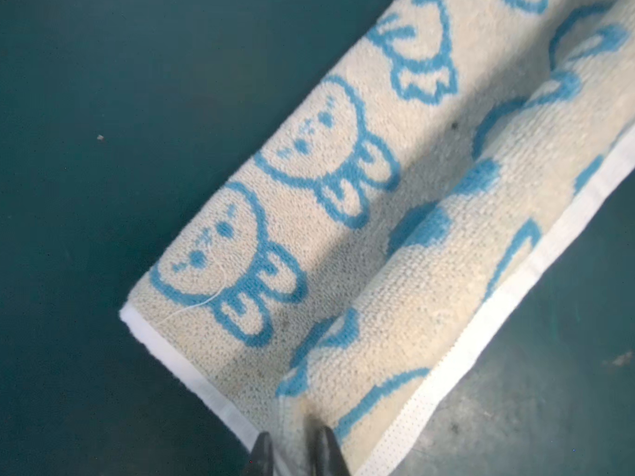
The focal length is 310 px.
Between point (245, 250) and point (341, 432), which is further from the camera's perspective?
point (245, 250)

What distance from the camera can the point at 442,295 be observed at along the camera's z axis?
11.2cm

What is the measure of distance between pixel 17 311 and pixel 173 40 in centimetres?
14.1

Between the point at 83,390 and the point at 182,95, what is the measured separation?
13.5 centimetres

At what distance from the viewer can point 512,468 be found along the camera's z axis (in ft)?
0.43

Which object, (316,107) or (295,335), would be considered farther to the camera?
(316,107)

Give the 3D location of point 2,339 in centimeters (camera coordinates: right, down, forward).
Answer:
(-14.1, 4.2, 12.4)

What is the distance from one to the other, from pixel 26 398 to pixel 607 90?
0.26 meters

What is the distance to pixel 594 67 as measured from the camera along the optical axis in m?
0.13

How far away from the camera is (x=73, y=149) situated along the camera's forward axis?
14.3 cm

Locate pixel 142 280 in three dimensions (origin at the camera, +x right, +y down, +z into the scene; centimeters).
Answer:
(-7.8, 1.8, 13.2)

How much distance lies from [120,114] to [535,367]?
220 millimetres

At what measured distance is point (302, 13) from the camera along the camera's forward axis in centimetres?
16.5

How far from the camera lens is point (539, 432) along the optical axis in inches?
5.35

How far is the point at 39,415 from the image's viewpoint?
119mm

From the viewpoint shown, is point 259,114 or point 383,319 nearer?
point 383,319

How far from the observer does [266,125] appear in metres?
0.15

